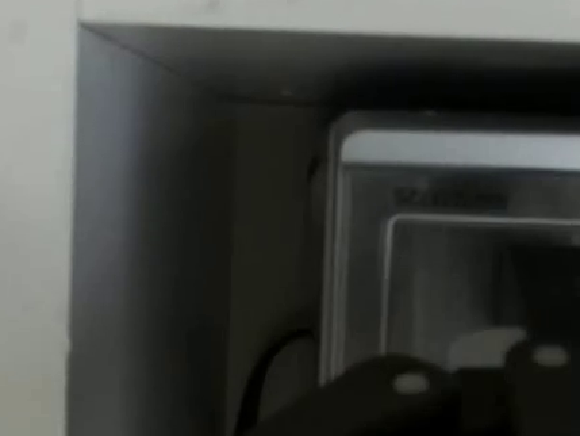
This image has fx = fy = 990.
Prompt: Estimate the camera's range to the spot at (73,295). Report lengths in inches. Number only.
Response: 6.6

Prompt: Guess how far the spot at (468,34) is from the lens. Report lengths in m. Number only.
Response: 0.154

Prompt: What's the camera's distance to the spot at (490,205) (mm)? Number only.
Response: 168

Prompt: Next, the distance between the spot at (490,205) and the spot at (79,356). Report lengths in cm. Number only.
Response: 7.4

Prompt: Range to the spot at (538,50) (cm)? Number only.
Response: 16.4

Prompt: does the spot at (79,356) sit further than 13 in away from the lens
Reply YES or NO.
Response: NO.

